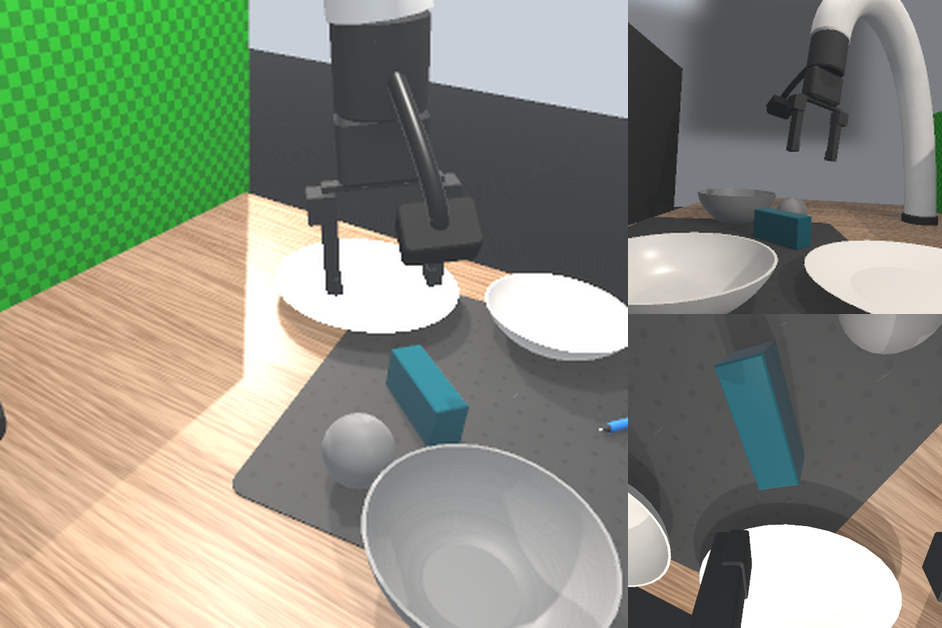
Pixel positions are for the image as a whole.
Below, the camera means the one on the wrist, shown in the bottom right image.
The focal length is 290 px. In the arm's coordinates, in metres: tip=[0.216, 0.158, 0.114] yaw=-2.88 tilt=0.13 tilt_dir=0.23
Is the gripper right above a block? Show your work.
Block: at (763, 414)
Spot straight below the gripper: (836, 418)
Error right in the image ≈ -0.055 m
Error up in the image ≈ 0.020 m
Image right, in the arm's axes = (cos(yaw), sin(yaw)) = (cos(-2.88), sin(-2.88)) = (-0.966, -0.259)
Image up, in the arm's axes = (-sin(yaw), cos(yaw)) = (0.259, -0.966)
Move = error right × image right + error up × image up = -0.055 × (-0.966, -0.259) + 0.020 × (0.259, -0.966) = (0.058, -0.005) m
New position = tip + move = (0.216, 0.158) + (0.058, -0.005) = (0.274, 0.153) m
Length of the move = √(0.058² + (-0.005)²) = 0.058 m
Lined up (within 0.02 m)? 0.058 ≥ 0.02, so no
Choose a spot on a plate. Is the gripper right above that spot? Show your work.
Plate: at (815, 587)
Spot straight below the gripper: (836, 418)
Error right in the image ≈ -0.004 m
Error up in the image ≈ -0.229 m
Image right, in the arm's axes = (cos(yaw), sin(yaw)) = (cos(-2.88), sin(-2.88)) = (-0.966, -0.259)
Image up, in the arm's axes = (-sin(yaw), cos(yaw)) = (0.259, -0.966)
Move = error right × image right + error up × image up = -0.004 × (-0.966, -0.259) + (-0.229) × (0.259, -0.966) = (-0.055, 0.222) m
New position = tip + move = (0.216, 0.158) + (-0.055, 0.222) = (0.161, 0.380) m
Length of the move = √((-0.055)² + 0.222²) = 0.229 m
Lined up (within 0.02 m)? 0.229 ≥ 0.02, so no
